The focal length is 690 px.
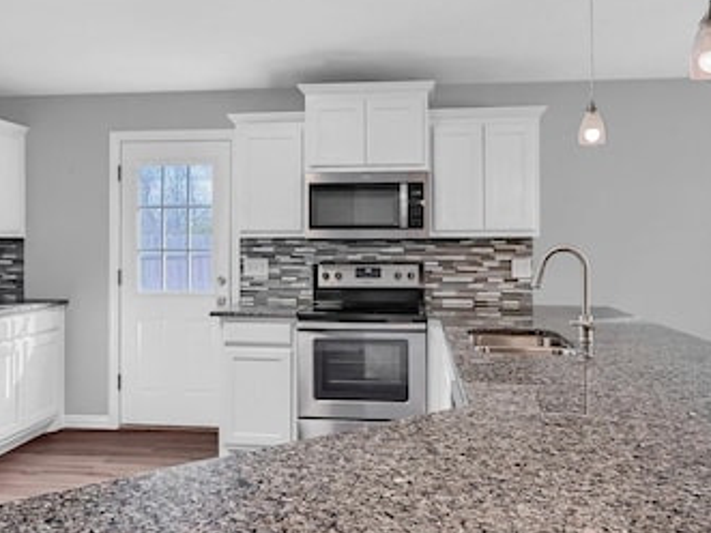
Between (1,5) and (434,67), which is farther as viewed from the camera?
(434,67)

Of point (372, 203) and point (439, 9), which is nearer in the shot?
point (439, 9)

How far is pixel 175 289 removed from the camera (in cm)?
474

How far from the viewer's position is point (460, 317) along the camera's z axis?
410 cm

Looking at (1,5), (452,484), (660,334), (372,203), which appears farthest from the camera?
(372,203)

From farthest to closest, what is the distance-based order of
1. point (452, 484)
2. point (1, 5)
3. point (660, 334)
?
point (1, 5) > point (660, 334) > point (452, 484)

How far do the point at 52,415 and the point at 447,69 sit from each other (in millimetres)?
3475

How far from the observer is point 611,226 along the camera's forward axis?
4.45 m

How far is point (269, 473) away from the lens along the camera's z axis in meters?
0.92

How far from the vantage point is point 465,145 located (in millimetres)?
4078

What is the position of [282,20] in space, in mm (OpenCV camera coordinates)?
(-383, -1286, 3548)

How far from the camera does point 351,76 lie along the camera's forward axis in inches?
172

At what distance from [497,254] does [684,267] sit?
1.20 meters

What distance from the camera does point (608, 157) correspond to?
444 centimetres

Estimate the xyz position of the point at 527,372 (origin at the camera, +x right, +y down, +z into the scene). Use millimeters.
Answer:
(423, 261, 1707)

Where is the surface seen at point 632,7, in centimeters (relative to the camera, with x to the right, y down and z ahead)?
(136, -128, 339)

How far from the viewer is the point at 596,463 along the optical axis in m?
0.96

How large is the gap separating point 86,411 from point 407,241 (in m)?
2.52

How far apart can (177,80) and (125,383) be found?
211cm

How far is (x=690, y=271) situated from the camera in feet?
14.5

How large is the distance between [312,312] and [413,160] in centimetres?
107

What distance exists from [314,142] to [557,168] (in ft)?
5.28

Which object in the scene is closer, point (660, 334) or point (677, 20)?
point (660, 334)
